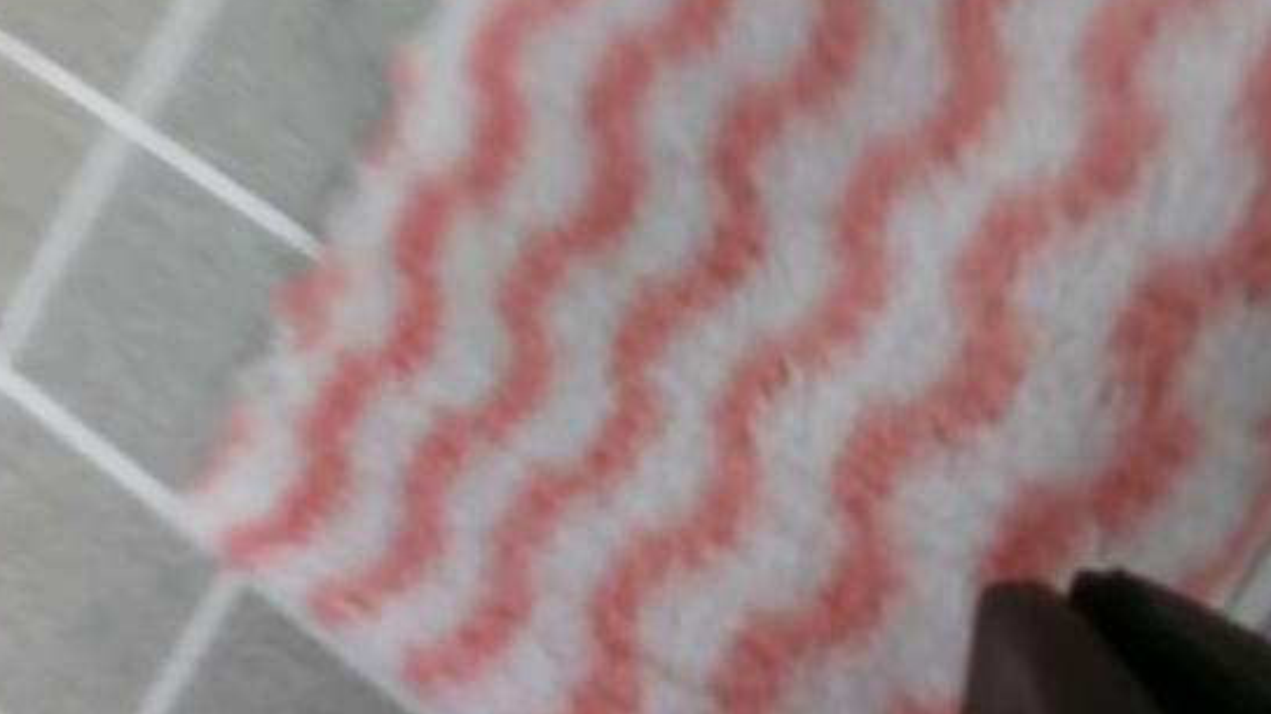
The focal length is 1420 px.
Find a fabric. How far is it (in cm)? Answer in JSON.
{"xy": [799, 279], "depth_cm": 15.8}
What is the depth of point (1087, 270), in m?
0.15
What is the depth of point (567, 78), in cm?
16.9
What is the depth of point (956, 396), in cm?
15.1
